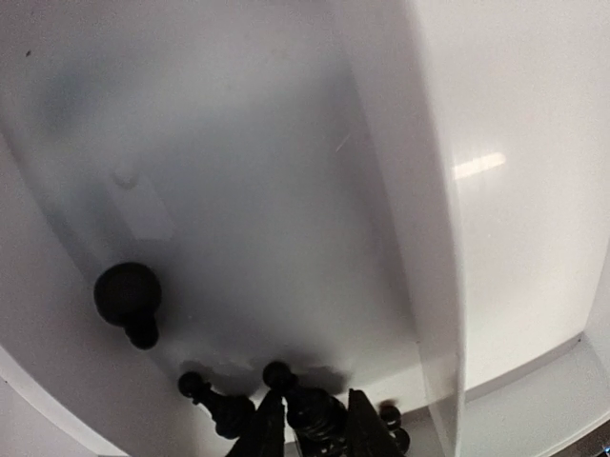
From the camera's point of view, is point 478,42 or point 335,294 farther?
point 335,294

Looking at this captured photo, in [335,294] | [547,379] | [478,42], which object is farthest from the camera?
[547,379]

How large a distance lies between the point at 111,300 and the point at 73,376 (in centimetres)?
2.2

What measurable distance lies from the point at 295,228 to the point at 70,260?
0.058 metres

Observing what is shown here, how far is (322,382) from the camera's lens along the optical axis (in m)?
0.094

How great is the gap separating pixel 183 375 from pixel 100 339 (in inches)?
1.13

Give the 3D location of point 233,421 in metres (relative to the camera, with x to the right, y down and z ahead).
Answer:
(-0.025, 0.057, 0.087)

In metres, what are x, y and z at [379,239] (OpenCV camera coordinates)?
(0.015, 0.000, 0.070)

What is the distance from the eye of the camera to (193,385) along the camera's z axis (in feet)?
0.285

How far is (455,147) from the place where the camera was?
6.1cm

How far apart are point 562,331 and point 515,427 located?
43 millimetres

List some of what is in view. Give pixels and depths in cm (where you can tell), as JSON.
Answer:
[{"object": "white tray", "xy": [431, 238]}, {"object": "black chessman", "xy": [303, 405], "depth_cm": 8.7}]

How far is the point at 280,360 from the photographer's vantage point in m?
0.087

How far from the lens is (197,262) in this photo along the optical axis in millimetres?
69

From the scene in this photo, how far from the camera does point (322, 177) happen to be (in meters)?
0.062

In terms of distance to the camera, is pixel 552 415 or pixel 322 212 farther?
pixel 552 415

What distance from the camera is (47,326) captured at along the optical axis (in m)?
0.054

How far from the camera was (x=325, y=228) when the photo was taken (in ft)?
0.221
